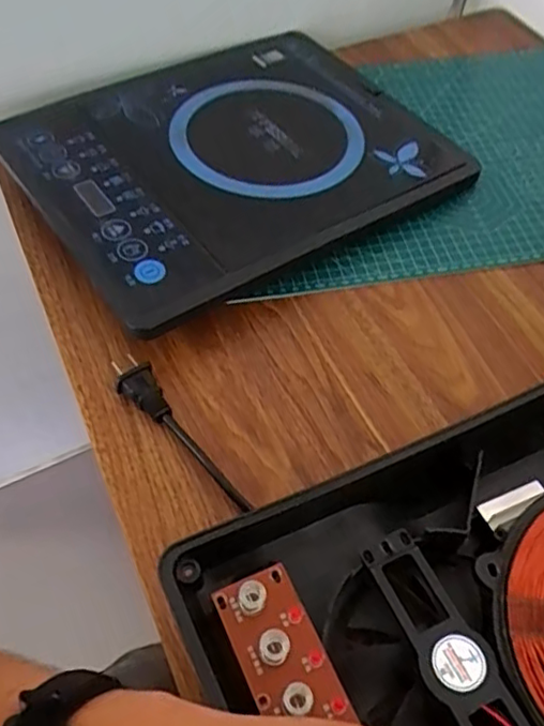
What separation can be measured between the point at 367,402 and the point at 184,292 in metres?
0.149

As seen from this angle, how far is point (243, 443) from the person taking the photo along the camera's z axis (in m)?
0.421

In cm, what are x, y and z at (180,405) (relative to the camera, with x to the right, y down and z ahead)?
(-6.2, 2.9, 43.8)

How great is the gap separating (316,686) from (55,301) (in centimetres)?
34.8

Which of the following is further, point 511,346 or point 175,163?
point 175,163

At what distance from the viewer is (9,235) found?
806 mm

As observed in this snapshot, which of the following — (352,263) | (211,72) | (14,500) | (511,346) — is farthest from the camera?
(14,500)

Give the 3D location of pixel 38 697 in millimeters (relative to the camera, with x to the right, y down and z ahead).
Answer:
(-94, 135, 255)

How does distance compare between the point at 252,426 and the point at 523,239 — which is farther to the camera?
the point at 523,239

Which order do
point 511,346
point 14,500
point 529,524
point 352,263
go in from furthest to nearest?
point 14,500 > point 352,263 > point 511,346 > point 529,524

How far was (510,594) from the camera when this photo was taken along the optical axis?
1.046 feet

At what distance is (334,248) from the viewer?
1.674ft

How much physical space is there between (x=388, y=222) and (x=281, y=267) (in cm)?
11.1

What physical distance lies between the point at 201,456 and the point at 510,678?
215 millimetres

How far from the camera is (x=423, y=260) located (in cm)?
52.4

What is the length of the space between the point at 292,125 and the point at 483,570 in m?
0.413

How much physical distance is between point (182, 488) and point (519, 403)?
213mm

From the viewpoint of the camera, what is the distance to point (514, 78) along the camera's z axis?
0.685 meters

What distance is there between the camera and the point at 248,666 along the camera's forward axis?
30.0cm

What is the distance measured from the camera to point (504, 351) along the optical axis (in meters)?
0.464

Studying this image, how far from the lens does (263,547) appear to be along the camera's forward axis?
35.2cm

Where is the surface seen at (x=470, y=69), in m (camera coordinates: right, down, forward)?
(0.209, -0.309, 0.689)

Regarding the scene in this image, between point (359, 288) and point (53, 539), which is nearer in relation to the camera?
point (359, 288)
